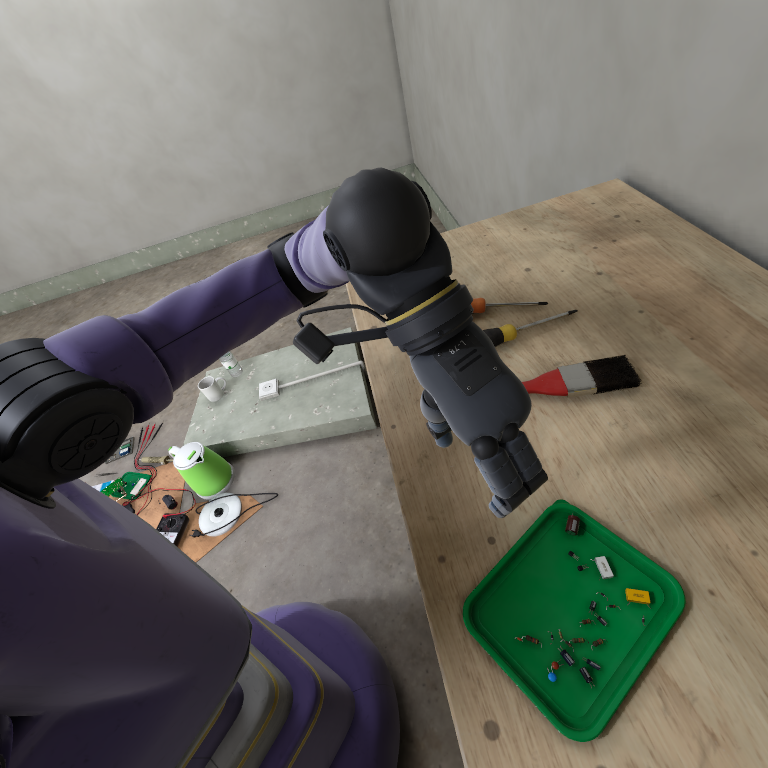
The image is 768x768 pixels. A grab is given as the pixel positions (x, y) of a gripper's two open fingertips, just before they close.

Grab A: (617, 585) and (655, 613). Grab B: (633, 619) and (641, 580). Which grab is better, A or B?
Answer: B

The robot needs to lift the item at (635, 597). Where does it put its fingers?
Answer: [[634, 576], [638, 623]]

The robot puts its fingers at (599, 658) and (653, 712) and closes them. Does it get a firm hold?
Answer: Yes

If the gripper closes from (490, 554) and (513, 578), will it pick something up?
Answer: Yes

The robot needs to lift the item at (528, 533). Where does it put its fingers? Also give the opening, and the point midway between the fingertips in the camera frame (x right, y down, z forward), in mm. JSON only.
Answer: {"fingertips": [[621, 650], [655, 681]], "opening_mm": 30, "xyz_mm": [226, 251, 366]}

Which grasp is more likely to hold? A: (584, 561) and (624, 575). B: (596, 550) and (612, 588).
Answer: B

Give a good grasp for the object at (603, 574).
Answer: [[595, 548], [610, 591]]

